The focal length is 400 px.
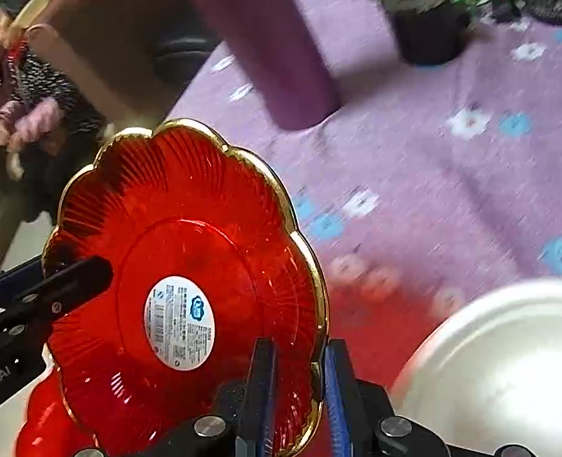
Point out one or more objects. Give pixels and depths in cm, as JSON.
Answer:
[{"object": "white plate", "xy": [545, 394], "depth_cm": 14.3}]

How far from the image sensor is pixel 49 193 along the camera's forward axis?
142.3 centimetres

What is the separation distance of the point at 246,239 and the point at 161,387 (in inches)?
3.74

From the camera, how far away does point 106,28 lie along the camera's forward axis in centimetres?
108.4

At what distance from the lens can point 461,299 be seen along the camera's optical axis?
0.194 m

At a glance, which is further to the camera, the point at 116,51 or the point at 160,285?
the point at 116,51

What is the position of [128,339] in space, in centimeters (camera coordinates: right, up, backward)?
(-8.1, -5.8, -19.3)

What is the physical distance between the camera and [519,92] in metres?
0.232

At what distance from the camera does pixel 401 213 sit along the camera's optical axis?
0.236m

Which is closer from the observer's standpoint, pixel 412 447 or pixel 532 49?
pixel 412 447

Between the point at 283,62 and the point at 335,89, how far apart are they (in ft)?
0.172

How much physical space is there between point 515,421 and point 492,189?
0.134 m

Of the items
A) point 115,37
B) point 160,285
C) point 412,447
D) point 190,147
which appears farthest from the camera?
point 115,37

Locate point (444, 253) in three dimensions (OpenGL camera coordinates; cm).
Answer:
(9.2, -1.4, -21.1)

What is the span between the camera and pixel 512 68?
0.801 ft

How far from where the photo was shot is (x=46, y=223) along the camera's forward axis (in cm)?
220.6

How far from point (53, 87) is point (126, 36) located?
40.1 centimetres

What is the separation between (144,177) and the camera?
0.568 ft
